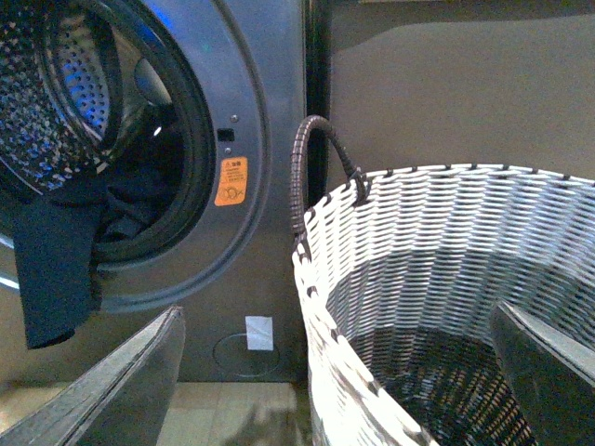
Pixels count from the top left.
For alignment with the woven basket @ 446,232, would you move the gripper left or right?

Right!

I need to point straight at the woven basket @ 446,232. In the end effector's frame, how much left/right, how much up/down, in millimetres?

Go 172 mm right and 161 mm down.

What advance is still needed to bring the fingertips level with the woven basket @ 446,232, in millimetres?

310 mm ahead.

